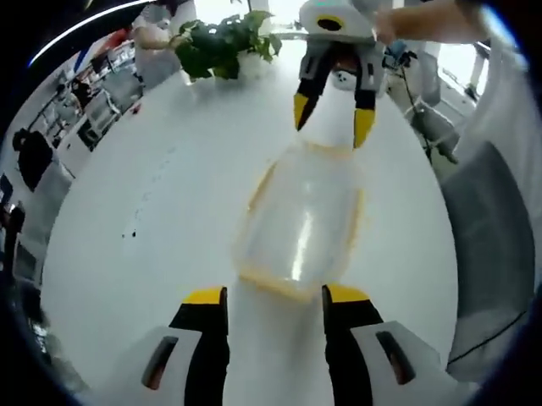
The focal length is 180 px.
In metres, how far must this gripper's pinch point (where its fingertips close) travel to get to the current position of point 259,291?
0.098

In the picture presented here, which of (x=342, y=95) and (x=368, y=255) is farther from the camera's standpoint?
(x=342, y=95)

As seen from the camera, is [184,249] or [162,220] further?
[162,220]

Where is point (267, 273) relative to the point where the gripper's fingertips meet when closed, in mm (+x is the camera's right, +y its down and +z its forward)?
(-8, 37, 89)

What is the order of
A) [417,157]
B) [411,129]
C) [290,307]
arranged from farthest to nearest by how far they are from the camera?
[411,129], [417,157], [290,307]

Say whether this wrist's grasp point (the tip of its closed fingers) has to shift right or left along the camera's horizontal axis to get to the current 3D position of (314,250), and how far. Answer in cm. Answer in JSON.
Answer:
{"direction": "right", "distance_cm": 5.3}

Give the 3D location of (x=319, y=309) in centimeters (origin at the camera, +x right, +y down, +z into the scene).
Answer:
(5.3, 12.9, 18.6)

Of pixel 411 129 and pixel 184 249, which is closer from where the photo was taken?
pixel 184 249

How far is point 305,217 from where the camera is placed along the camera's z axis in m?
0.251

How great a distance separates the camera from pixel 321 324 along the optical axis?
0.175 meters

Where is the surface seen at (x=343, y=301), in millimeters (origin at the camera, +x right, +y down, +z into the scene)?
(36, 52, 81)

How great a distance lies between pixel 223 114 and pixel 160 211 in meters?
0.286

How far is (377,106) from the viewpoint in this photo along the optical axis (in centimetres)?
42.3

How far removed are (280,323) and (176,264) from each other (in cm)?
16.3

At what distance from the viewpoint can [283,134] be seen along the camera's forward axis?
1.137 ft

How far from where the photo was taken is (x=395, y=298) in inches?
7.08

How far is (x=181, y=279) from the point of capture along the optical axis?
8.21 inches

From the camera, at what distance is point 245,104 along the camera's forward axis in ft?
1.399

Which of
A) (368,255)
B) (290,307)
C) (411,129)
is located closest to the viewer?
(290,307)

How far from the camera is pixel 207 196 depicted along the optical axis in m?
0.277

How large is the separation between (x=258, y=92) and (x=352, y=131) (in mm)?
303

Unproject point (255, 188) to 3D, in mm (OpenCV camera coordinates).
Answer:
(-32, -24, 281)

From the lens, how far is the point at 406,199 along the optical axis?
25.8 centimetres

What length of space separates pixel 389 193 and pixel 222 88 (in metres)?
0.591

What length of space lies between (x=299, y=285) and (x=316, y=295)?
25mm

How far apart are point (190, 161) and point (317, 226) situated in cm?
26.8

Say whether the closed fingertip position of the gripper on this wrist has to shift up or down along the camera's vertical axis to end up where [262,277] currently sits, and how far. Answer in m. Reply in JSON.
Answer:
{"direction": "down", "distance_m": 0.042}
